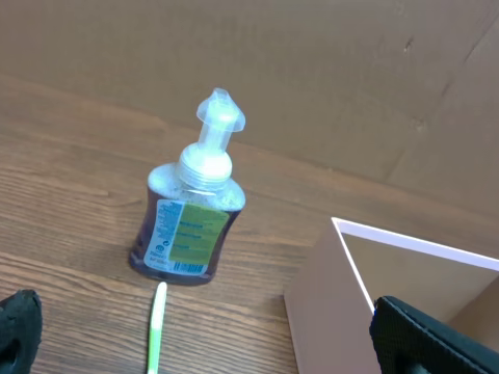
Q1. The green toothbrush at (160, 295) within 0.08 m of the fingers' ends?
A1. No.

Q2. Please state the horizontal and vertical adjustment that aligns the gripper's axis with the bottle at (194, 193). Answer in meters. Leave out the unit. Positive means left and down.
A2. [0.011, 0.044]

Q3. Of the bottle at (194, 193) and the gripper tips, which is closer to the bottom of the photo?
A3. The gripper tips.

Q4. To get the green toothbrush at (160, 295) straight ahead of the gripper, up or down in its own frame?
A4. down

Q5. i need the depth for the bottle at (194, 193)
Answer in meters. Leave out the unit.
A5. 0.256

